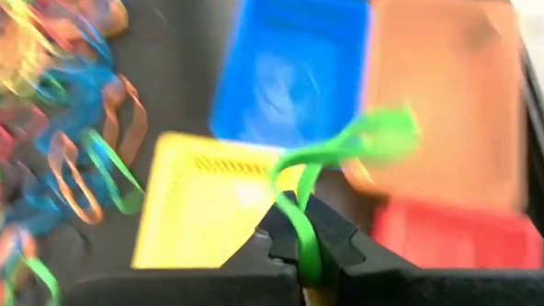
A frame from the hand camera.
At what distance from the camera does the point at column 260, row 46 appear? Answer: 0.310 metres
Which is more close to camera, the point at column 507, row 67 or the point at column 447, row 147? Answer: the point at column 507, row 67
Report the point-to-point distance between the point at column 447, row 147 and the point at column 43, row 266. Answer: 0.388 metres
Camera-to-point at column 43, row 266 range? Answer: 0.248 metres
